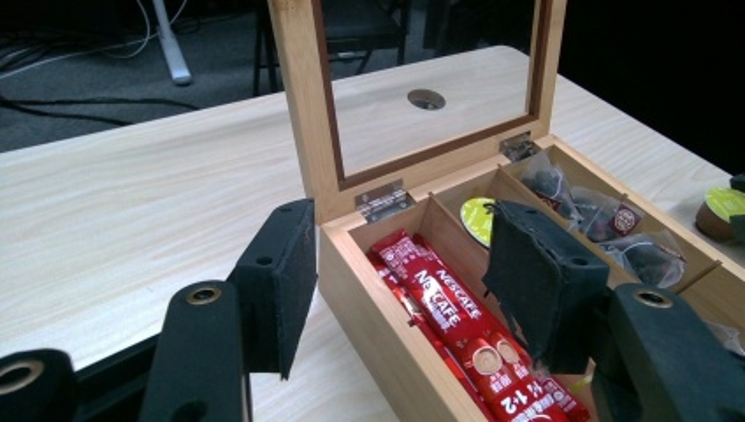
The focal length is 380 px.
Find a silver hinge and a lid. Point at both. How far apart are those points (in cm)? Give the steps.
Silver hinge: at (387, 199), depth ≈ 25.3 cm
Lid: at (443, 106), depth ≈ 26.8 cm
Difference across the image ≈ 7.7 cm
Depth difference = 26.8 − 25.3 = 1.5 cm
Distance = √(difference across the image² + depth difference²) = √(7.7² + 1.5²) = 7.8 cm
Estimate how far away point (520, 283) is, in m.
0.088
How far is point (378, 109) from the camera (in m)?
0.238
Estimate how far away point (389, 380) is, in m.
0.223
